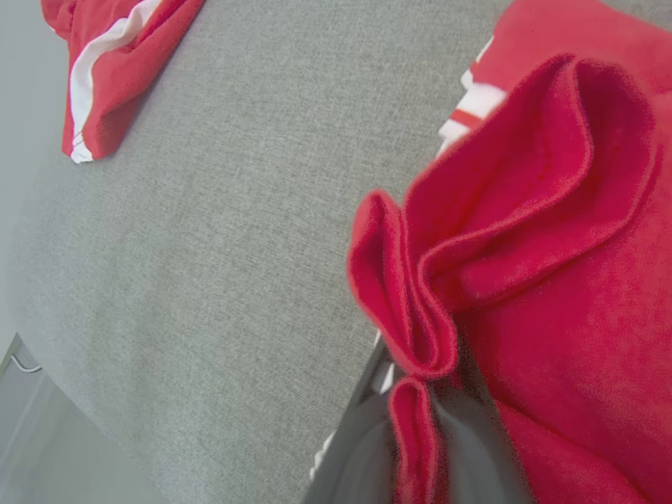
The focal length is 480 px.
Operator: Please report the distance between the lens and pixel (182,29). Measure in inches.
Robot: 12.7 inches
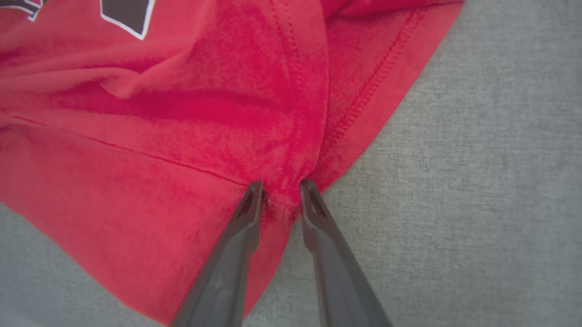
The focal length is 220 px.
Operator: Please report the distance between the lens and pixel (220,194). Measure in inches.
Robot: 4.3 inches
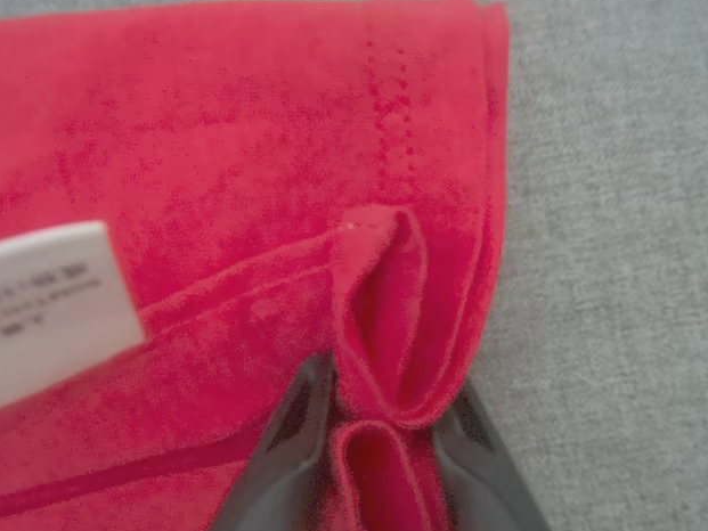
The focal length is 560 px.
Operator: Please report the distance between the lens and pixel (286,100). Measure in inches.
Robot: 4.2 inches
